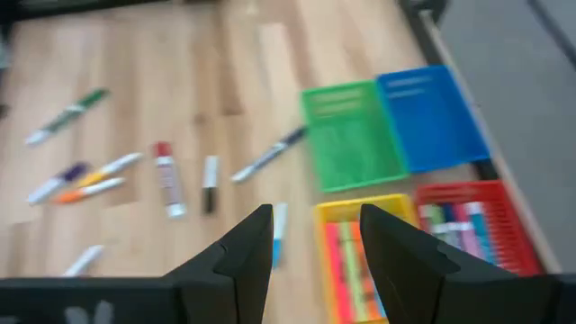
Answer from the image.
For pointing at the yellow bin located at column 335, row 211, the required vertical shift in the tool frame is down.
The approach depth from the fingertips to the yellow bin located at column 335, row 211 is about 8.9 inches.
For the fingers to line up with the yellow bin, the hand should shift 1.8 inches right.
